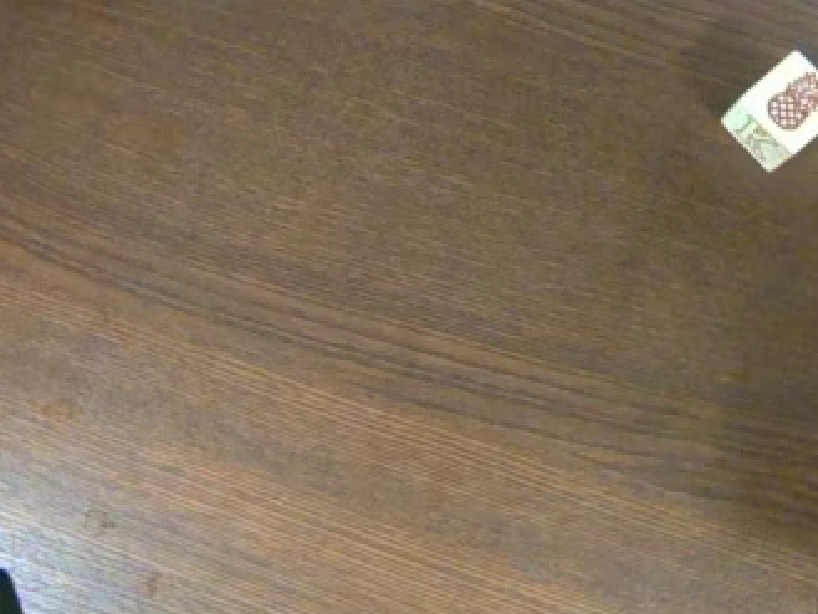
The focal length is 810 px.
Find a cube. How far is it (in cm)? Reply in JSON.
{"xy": [791, 103], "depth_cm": 31.1}
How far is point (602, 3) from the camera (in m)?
0.350
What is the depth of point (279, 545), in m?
0.336
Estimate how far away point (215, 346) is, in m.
0.345
